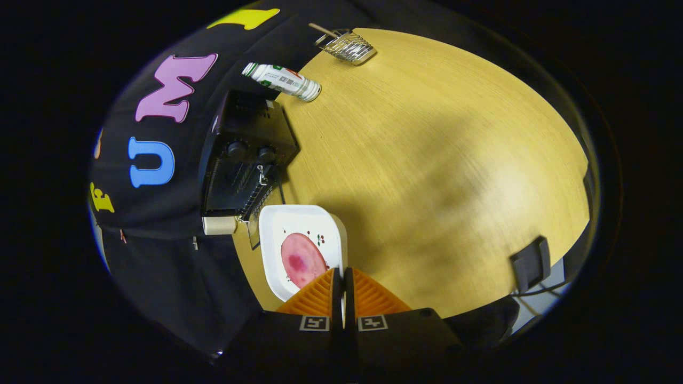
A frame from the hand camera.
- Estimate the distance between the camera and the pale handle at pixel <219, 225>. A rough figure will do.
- 63 cm.
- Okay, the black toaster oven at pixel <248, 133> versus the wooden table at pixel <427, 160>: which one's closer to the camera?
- The wooden table.
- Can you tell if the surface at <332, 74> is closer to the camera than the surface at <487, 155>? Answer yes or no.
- No.
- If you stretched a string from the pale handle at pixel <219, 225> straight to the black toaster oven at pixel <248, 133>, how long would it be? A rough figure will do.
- 60 cm.
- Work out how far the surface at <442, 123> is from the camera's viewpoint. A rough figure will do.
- 19 cm.
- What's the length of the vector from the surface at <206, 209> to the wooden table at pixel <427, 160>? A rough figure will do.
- 57 cm.
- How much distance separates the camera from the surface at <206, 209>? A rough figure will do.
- 40 cm.
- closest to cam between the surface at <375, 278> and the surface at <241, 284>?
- The surface at <375, 278>.
